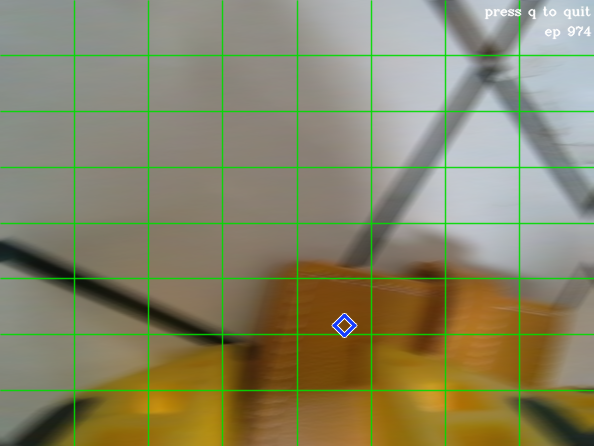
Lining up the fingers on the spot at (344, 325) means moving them 1.0 centimetres right and 1.2 centimetres up.
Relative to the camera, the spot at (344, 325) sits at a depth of 8.7 centimetres.
